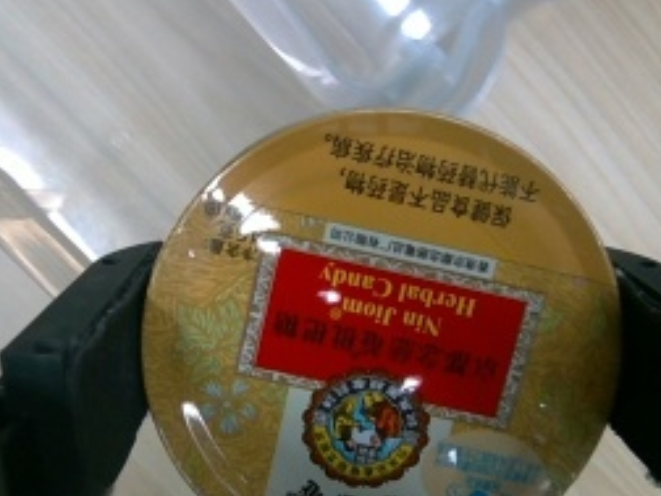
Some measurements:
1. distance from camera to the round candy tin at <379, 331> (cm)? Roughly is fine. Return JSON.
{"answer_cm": 7}
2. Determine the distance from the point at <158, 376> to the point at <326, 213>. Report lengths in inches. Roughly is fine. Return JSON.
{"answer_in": 1}
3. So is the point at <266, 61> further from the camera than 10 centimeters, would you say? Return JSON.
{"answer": true}
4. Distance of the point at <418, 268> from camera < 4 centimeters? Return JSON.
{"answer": false}
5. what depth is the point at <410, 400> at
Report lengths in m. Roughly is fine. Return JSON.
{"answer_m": 0.07}
